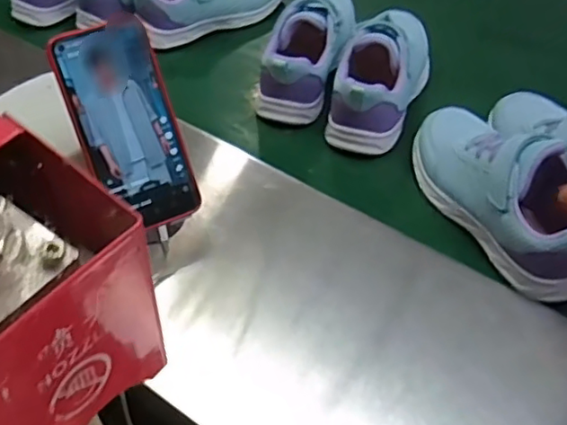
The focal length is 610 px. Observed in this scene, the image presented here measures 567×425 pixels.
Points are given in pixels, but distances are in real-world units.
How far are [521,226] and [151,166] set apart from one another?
30.0 cm

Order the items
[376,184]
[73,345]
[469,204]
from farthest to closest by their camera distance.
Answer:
[376,184] → [469,204] → [73,345]

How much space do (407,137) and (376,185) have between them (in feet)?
0.215

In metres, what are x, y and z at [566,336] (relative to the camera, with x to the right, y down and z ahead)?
(0.209, 0.093, 0.475)

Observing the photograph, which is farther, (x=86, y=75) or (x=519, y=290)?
(x=519, y=290)

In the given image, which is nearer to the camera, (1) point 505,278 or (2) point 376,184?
(1) point 505,278

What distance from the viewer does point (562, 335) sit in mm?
474

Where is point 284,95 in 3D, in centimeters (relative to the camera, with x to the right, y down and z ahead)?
(-0.1, -11.8, 62.8)

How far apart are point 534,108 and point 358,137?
169mm

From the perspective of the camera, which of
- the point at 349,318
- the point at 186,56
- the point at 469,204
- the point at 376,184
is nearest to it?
the point at 349,318

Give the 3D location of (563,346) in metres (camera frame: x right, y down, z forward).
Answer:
(0.205, 0.099, 0.470)

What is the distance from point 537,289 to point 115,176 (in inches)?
13.89

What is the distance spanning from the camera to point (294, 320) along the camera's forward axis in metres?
0.510

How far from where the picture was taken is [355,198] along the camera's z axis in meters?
0.599

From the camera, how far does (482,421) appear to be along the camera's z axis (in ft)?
1.502

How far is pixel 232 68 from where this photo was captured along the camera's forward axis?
2.638 feet

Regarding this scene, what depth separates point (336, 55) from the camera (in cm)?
66.3

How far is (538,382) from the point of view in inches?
18.02

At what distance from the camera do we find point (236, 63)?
0.803 m

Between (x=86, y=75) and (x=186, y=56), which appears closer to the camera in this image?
(x=86, y=75)

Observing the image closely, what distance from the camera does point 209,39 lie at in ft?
2.556

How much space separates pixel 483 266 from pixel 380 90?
0.184 meters

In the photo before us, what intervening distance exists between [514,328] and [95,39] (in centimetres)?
38.3
